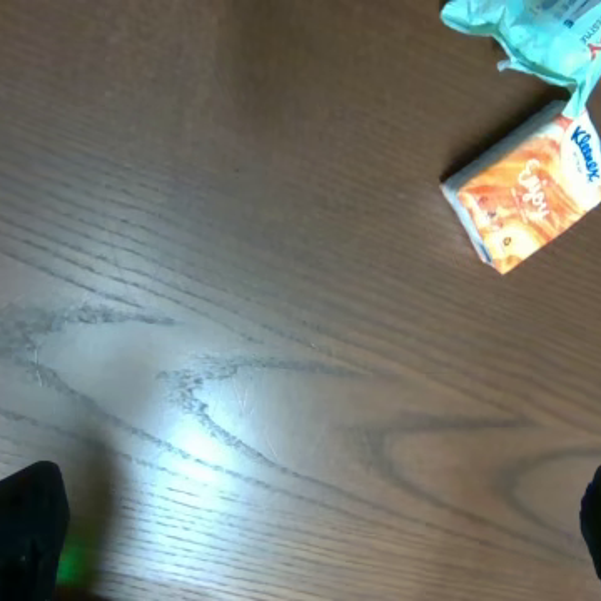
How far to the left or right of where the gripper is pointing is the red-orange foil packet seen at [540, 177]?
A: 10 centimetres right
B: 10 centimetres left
A
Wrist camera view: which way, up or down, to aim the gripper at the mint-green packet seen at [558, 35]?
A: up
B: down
A
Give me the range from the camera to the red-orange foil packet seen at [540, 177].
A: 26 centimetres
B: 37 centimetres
A
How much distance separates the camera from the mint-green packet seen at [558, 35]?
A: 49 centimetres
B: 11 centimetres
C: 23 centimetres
C
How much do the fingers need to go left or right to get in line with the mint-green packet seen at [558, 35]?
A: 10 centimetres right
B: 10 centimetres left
A
